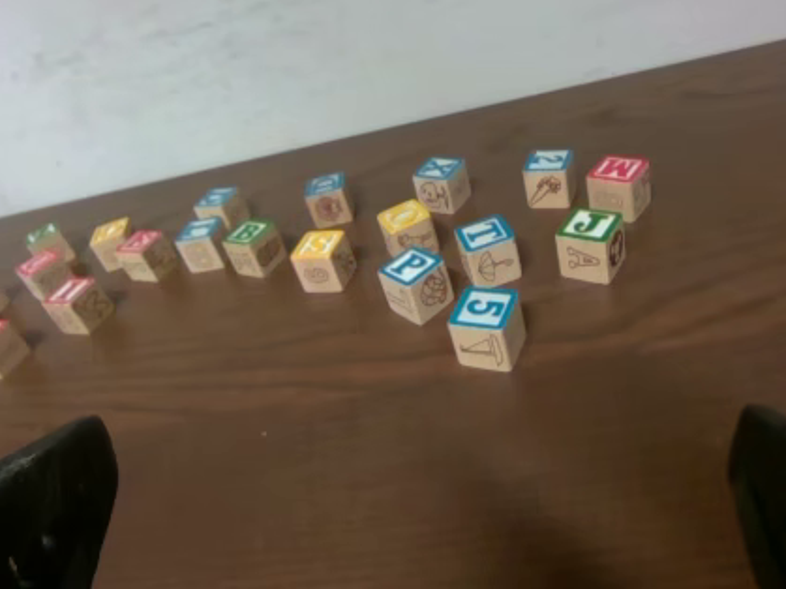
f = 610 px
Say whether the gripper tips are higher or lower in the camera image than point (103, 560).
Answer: Higher.
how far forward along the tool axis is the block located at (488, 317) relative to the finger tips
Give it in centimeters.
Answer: About 19.0cm.
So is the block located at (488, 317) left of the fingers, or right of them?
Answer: Right.
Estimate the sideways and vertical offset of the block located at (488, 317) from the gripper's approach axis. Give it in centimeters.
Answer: 3.7cm to the right, then 8.6cm down.
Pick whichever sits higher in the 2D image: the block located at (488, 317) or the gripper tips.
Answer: The block located at (488, 317).
